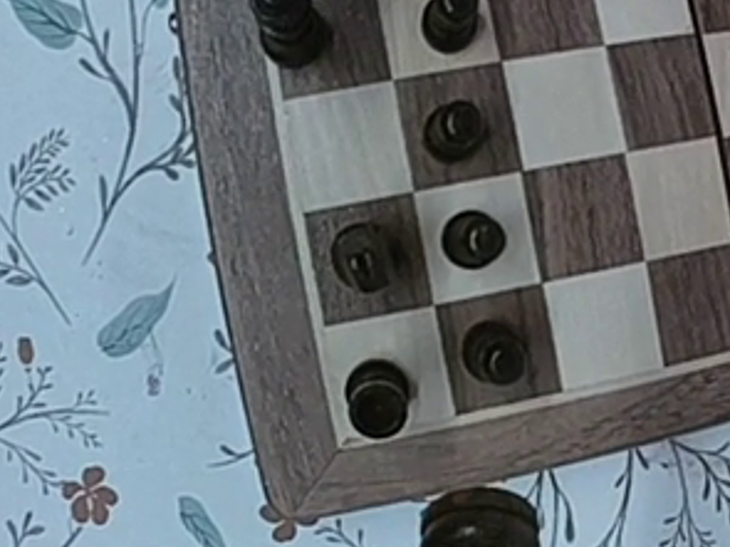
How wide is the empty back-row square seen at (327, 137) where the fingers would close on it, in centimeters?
3.1 centimeters.
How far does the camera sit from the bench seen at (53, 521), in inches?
9.2 inches.
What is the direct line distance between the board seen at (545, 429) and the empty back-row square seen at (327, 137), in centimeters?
9.9 centimeters.
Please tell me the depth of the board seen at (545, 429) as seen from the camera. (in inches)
9.0 inches.
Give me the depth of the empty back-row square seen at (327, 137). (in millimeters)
220 millimeters.
